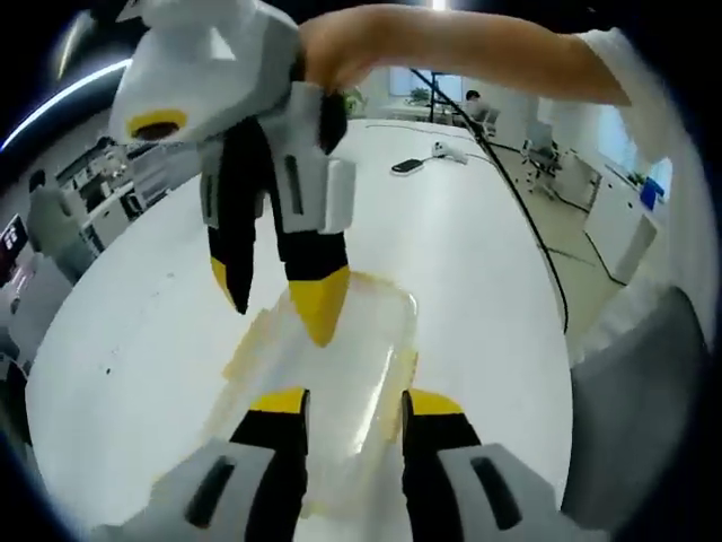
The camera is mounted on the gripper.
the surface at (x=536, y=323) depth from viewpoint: 22.4 centimetres
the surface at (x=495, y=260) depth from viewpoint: 30.5 centimetres
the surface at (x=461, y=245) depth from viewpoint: 33.2 centimetres
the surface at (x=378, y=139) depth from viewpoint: 86.5 centimetres
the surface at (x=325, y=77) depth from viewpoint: 8.5 centimetres
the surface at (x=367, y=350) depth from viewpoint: 22.5 centimetres
